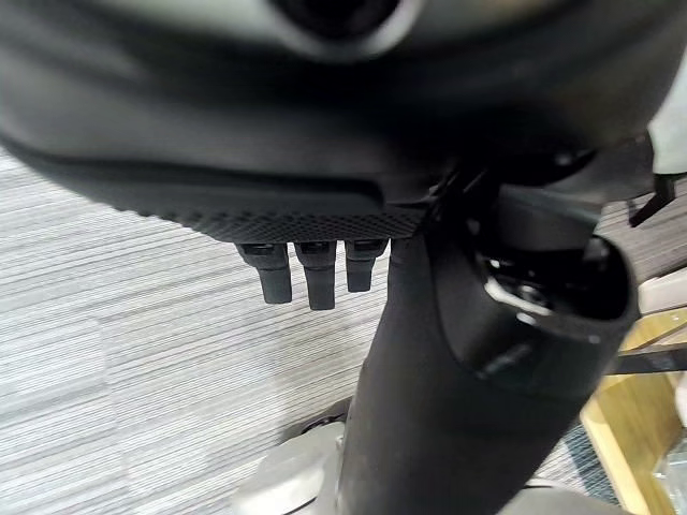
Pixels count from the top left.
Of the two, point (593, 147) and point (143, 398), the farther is point (143, 398).
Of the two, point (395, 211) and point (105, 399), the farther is point (105, 399).
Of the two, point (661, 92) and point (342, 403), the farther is point (342, 403).
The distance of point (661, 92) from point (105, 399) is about 697 millimeters.
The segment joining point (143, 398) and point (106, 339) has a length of 114 millimeters.
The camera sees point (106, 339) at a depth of 537 millimeters.
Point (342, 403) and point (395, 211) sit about 554 millimeters from each other.
